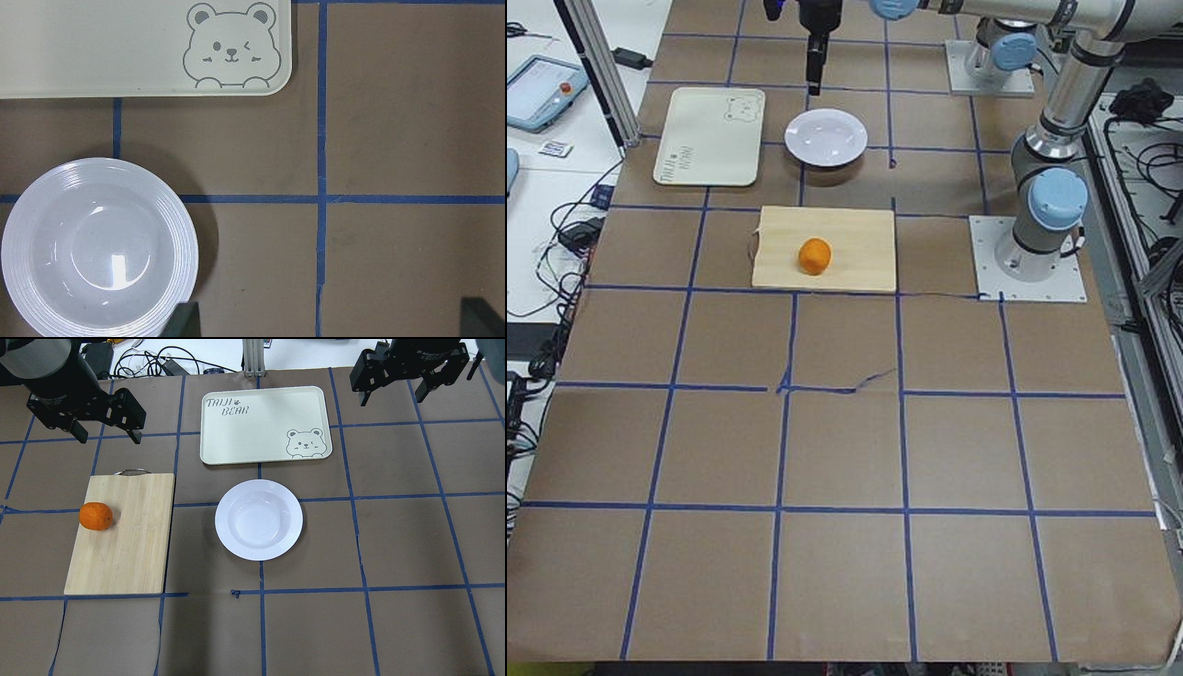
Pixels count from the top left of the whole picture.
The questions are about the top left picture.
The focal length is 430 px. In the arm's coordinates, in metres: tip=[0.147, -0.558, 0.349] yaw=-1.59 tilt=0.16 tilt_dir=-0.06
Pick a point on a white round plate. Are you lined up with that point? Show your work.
White round plate: at (100, 254)
Spot straight below the gripper: (305, 218)
Offset right in the image ≈ -0.244 m
Offset up in the image ≈ -0.037 m
Image right, in the arm's axes = (cos(yaw), sin(yaw)) = (cos(-1.59), sin(-1.59)) = (-0.019, -1.000)
Image up, in the arm's axes = (-sin(yaw), cos(yaw)) = (1.000, -0.019)
Move = offset right × image right + offset up × image up = -0.244 × (-0.019, -1.000) + (-0.037) × (1.000, -0.019) = (-0.032, 0.245) m
Goal = tip + move = (0.147, -0.558) + (-0.032, 0.245) = (0.115, -0.313) m
Distance to move = √((-0.032)² + 0.245²) = 0.247 m
Lined up (within 0.02 m)? 0.247 ≥ 0.02, so no
